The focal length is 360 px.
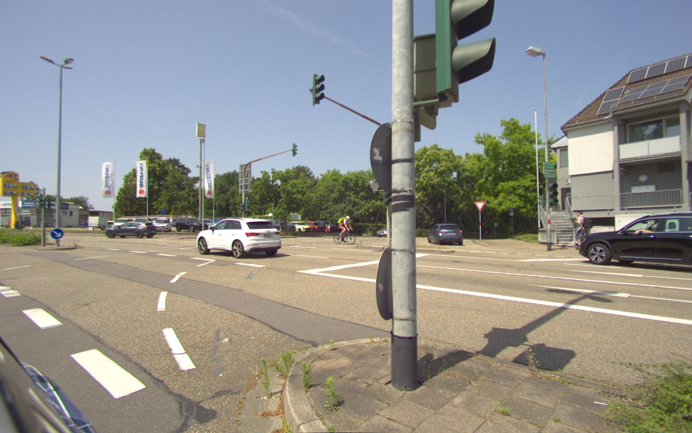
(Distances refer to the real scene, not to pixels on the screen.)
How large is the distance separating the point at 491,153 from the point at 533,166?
438 cm

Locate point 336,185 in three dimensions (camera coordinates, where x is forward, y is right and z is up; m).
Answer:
(47.24, -0.51, 3.82)

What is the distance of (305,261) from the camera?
1332 cm

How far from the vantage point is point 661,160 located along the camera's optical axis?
20.9 metres

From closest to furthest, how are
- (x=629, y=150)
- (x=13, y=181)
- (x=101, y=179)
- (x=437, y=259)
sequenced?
(x=437, y=259) < (x=629, y=150) < (x=101, y=179) < (x=13, y=181)

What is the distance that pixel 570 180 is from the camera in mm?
28964

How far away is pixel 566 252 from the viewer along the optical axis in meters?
17.1

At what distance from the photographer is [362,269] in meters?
11.1

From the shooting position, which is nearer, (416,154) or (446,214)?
(416,154)

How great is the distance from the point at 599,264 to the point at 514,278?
4.71 m

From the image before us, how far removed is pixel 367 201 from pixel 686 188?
33015 mm

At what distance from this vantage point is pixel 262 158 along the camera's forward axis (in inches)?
1124

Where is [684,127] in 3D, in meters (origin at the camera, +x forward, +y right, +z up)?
(19.07, 18.23, 4.54)

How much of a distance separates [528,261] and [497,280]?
485 centimetres

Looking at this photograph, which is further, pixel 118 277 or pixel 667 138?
pixel 667 138

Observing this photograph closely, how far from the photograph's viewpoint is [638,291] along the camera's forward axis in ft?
23.2

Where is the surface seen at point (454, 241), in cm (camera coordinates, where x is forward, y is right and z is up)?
(2287, 725, -161)

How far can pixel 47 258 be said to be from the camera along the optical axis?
1510cm

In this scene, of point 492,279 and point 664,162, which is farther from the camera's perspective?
point 664,162

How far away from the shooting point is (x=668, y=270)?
996cm

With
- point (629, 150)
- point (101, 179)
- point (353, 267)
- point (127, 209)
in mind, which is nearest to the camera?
point (353, 267)

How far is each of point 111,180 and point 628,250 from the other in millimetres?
46375

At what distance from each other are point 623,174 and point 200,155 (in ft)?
144
